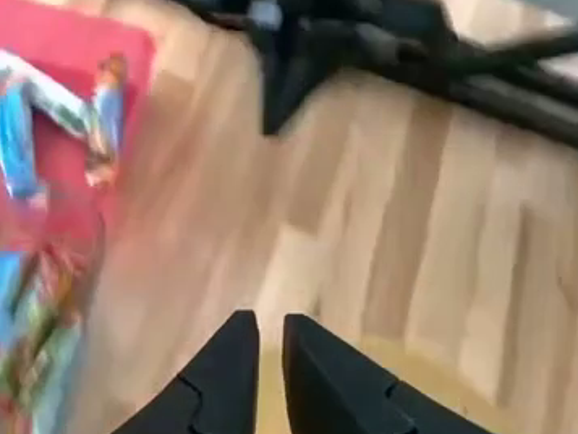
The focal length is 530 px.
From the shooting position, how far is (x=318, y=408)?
0.077 metres

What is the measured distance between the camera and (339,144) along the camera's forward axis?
0.554m

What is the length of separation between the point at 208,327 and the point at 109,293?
0.292 feet

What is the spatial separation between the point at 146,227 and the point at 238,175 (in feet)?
0.342

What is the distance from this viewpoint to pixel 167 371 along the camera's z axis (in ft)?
1.367

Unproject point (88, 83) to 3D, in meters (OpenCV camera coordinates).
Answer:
(-0.197, -0.131, 0.503)

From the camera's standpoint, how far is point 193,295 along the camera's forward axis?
17.66 inches

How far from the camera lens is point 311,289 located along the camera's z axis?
480 millimetres

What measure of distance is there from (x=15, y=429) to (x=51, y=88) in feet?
0.970

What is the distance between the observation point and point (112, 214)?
46.0 centimetres

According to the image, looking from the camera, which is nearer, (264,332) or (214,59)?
(264,332)

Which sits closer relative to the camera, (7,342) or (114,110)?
(7,342)

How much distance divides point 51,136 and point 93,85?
0.068 m

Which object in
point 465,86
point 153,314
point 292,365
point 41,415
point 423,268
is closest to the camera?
point 292,365

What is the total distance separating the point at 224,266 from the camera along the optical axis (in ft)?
1.534

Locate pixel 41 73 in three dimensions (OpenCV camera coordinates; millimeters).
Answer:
(-230, -133, 471)

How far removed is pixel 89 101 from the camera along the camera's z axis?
47.9 cm

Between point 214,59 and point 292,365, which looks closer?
point 292,365

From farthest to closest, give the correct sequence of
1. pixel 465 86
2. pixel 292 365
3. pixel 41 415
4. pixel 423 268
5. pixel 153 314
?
pixel 465 86 > pixel 423 268 > pixel 153 314 > pixel 41 415 > pixel 292 365

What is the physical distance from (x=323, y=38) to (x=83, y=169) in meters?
0.246

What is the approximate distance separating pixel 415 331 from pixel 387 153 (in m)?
0.187

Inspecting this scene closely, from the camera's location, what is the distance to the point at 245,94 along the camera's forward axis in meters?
0.551

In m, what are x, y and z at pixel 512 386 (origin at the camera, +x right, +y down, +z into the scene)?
(0.201, 0.154, 0.489)
